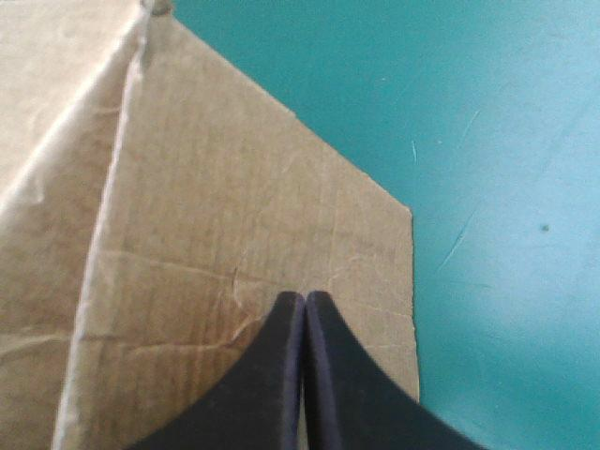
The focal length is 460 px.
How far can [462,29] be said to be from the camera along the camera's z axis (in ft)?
0.829

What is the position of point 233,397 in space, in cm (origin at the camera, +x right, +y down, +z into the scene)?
(-1.0, 3.0, 7.3)

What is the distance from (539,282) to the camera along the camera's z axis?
20.7 cm

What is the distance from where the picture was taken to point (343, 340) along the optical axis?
92 mm

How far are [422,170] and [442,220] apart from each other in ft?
0.097

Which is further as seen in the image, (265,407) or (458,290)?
(458,290)

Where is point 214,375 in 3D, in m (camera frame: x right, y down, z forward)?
(-0.019, 0.039, 0.106)

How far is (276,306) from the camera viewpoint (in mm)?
108

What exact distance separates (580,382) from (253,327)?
0.493ft

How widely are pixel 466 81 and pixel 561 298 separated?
0.117m

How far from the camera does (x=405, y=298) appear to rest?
0.222m

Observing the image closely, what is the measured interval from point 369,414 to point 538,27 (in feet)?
0.754

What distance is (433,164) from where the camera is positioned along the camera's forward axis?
0.802ft

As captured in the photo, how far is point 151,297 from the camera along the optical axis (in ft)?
0.305

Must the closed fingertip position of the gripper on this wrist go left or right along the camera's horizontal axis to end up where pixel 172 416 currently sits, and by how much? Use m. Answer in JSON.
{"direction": "left", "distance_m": 0.027}

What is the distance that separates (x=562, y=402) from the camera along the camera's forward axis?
0.191 meters

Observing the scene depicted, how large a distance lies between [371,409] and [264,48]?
0.945 ft

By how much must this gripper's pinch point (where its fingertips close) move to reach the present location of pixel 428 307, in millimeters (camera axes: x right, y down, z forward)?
(62, 19, 106)

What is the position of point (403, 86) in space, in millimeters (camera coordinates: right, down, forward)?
(59, -66, 263)

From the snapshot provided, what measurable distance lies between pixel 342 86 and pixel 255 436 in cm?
24.6

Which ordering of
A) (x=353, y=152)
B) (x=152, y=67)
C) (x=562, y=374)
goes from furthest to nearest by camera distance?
1. (x=353, y=152)
2. (x=562, y=374)
3. (x=152, y=67)

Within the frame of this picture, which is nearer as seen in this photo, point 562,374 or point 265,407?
point 265,407

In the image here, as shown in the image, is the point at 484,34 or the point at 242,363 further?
the point at 484,34

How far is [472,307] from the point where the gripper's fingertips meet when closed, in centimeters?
12.6

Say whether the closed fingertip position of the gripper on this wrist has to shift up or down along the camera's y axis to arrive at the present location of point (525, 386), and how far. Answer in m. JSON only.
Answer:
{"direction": "down", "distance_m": 0.046}

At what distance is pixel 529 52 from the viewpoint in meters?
0.233

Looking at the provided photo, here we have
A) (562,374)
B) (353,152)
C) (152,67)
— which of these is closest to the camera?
(152,67)
